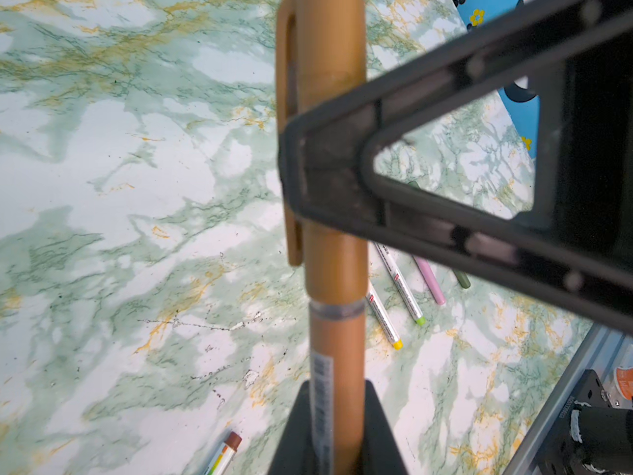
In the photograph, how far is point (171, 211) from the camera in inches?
10.10

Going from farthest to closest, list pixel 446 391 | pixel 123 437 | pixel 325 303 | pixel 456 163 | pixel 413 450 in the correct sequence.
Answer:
pixel 456 163 > pixel 446 391 > pixel 413 450 > pixel 123 437 > pixel 325 303

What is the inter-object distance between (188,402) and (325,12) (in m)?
0.24

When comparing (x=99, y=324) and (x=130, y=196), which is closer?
(x=99, y=324)

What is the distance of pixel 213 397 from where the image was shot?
239mm

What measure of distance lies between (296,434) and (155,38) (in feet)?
1.07

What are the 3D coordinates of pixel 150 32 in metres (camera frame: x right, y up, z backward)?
(-0.146, 0.170, -0.286)

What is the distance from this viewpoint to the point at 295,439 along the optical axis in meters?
0.07

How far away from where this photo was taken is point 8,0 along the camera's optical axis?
0.24 meters

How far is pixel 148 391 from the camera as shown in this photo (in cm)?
22.2

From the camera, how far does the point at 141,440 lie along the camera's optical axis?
21.5 cm

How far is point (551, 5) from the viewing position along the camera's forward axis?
4.0 centimetres

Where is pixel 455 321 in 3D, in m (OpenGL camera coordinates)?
(0.159, -0.088, -0.375)

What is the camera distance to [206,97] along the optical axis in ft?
0.97

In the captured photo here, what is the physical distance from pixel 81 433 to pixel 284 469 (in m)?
0.19

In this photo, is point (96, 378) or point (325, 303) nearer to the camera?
point (325, 303)

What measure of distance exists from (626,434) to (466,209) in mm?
494
